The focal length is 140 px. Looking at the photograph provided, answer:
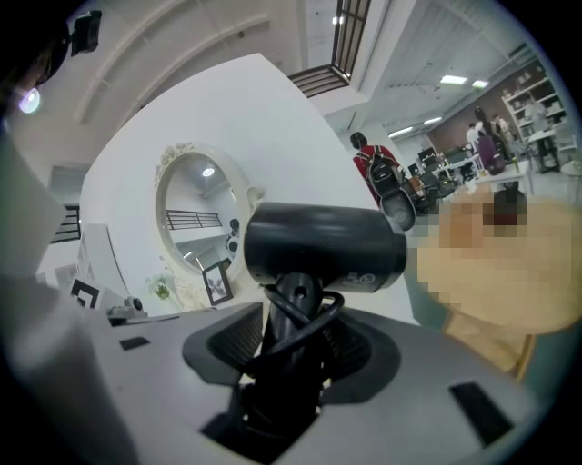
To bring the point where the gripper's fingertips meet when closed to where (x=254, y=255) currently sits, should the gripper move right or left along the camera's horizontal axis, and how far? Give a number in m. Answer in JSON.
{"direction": "left", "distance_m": 0.022}

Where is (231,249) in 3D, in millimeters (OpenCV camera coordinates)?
(-250, 64, 528)

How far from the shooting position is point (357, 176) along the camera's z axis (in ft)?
1.52

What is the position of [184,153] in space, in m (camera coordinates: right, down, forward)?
(-0.481, -0.358, 0.461)

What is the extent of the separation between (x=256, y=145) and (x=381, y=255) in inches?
22.27

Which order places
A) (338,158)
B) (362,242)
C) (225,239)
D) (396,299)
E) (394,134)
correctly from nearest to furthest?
(362,242)
(396,299)
(338,158)
(225,239)
(394,134)

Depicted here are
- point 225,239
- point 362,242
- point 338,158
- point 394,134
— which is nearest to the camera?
point 362,242

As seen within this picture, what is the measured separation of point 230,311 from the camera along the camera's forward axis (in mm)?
81

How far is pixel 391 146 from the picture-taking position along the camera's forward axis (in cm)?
292.1

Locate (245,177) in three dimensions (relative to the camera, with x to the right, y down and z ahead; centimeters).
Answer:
(-17.6, -21.1, 48.0)

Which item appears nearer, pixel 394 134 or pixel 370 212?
pixel 370 212

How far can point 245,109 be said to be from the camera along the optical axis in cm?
46.2

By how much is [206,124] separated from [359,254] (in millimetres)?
767

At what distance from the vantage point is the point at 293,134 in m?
0.47

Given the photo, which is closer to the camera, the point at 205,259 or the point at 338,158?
the point at 338,158

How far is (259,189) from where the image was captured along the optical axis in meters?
0.47

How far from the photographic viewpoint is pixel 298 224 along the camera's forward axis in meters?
0.10

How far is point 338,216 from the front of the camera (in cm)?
9.8

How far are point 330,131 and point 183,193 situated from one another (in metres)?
0.72

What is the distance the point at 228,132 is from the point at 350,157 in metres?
0.51

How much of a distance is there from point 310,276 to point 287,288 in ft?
0.06

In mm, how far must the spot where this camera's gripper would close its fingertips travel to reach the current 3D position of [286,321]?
25

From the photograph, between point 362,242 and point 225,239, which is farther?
point 225,239

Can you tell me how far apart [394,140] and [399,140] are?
23.5 centimetres

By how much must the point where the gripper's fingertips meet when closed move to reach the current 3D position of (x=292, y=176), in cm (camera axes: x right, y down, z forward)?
(0.5, -26.0, 37.0)

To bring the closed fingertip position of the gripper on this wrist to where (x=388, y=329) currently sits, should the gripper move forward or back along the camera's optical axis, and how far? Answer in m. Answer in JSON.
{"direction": "back", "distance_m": 0.052}

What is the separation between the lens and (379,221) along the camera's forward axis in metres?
0.10
